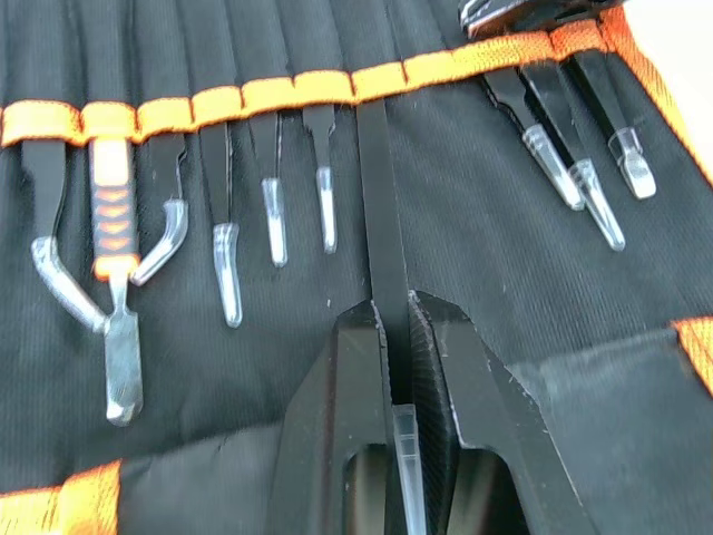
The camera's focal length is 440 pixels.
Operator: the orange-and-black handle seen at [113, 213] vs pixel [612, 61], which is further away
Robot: Pixel [612, 61]
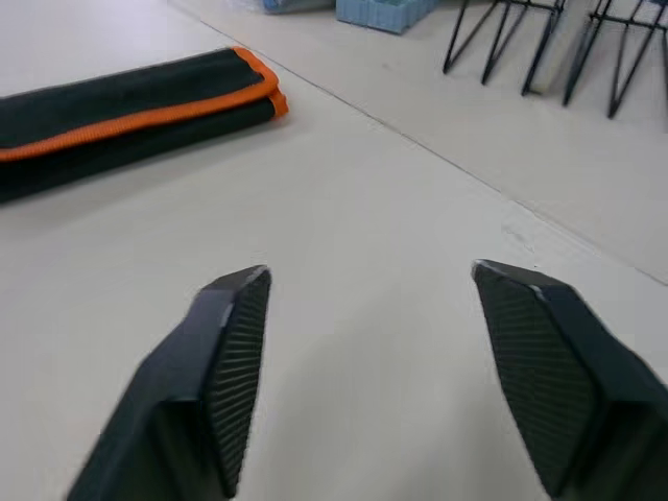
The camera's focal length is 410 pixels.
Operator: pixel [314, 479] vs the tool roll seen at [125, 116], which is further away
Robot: The tool roll seen at [125, 116]
